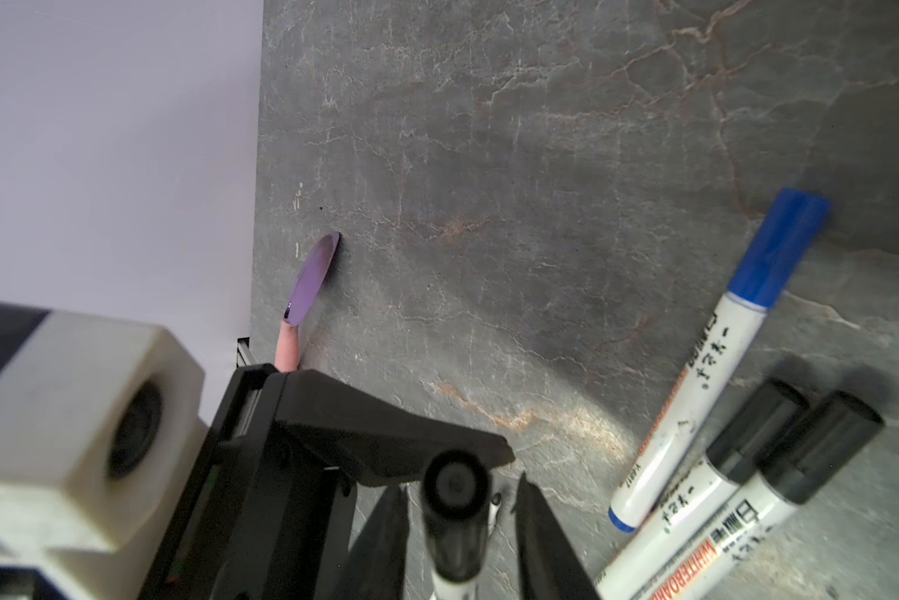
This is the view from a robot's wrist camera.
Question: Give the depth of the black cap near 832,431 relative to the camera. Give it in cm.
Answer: 11.6 centimeters

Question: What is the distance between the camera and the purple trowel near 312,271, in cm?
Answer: 37.8 centimeters

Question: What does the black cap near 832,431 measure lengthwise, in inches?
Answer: 1.4 inches

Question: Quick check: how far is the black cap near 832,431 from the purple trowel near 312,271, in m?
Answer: 0.363 meters

